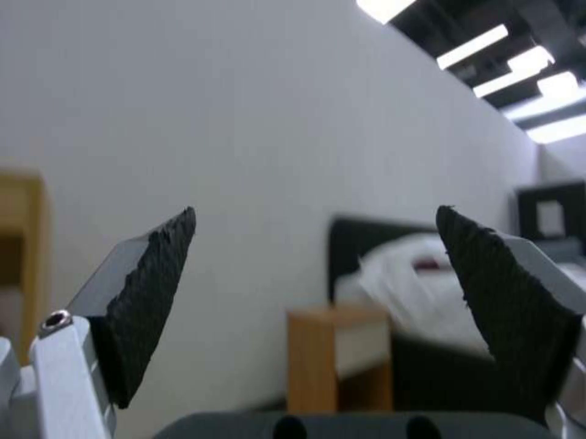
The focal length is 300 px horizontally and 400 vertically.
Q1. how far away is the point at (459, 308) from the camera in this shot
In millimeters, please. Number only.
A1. 1214

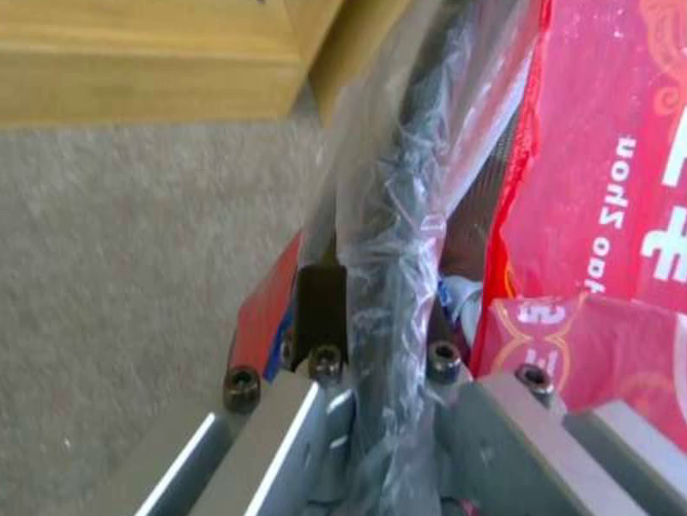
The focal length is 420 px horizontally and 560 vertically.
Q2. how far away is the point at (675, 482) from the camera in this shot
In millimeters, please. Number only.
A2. 69

